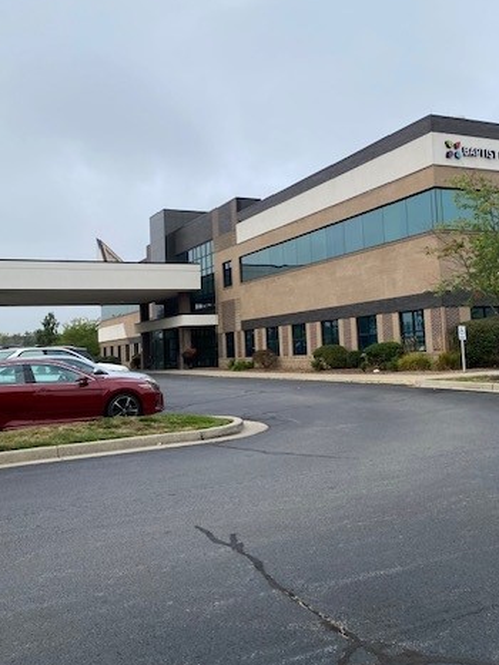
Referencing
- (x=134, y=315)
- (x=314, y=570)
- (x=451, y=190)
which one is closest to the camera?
(x=314, y=570)

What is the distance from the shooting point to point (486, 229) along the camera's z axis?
2189 centimetres

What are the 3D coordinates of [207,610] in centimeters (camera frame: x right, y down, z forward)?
(-26, 172, 444)

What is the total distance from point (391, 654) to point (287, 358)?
3781 cm

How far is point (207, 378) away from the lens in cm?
3680

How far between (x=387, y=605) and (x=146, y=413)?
405 inches

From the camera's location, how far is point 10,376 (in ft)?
43.0

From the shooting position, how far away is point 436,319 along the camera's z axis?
2823cm

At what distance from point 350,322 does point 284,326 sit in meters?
7.56

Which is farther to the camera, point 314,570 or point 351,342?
point 351,342

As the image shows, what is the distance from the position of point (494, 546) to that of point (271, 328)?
38.3m

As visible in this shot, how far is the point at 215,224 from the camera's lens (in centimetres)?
5147

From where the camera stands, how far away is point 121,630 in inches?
165

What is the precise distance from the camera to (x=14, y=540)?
6204 millimetres

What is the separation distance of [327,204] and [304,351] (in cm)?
841

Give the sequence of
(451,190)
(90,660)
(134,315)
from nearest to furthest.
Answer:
(90,660) < (451,190) < (134,315)

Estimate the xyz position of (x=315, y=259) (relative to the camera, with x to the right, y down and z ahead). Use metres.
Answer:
(3.67, -4.04, 38.43)

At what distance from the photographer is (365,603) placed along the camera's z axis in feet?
14.6

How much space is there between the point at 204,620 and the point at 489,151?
1171 inches

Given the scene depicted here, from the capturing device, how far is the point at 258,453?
10.2 m

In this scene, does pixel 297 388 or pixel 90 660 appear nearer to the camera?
pixel 90 660

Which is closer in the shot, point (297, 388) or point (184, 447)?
point (184, 447)

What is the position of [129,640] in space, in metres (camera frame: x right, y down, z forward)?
(-0.68, 1.73, 4.06)
